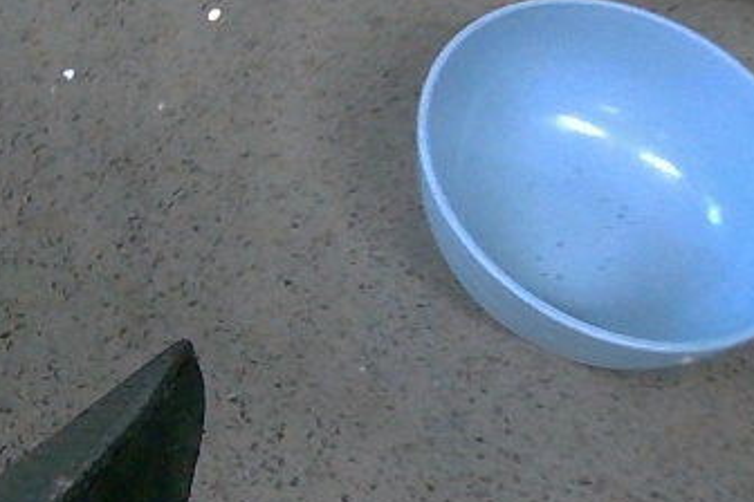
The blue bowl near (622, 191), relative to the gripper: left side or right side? For the blue bowl near (622, 191), it's right.
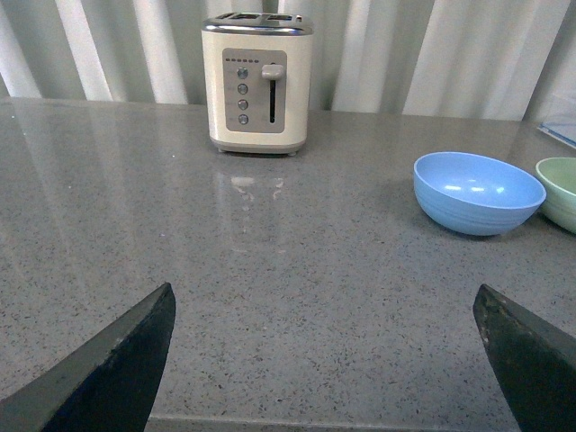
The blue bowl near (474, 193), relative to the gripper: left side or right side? For the blue bowl near (474, 193), it's right.
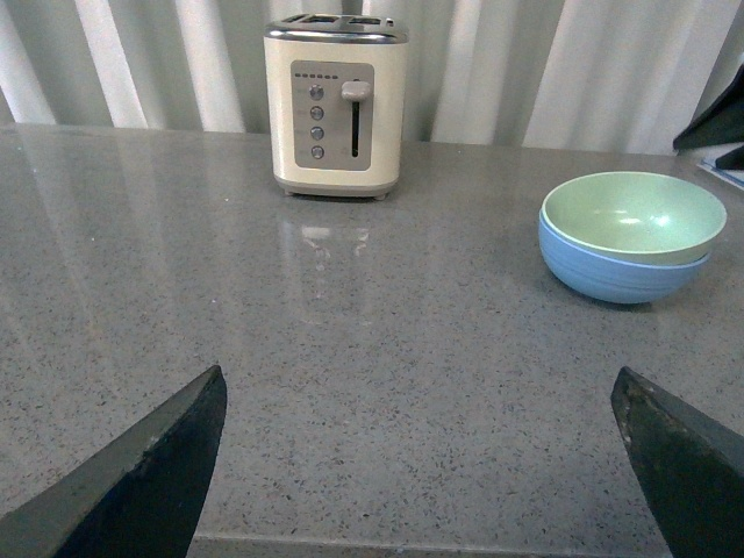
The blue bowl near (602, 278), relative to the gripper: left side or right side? For the blue bowl near (602, 278), it's right.
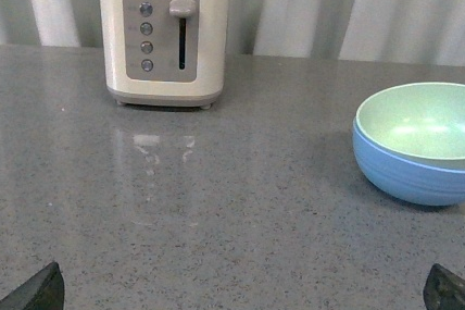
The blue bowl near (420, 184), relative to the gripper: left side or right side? For the blue bowl near (420, 184), it's right.
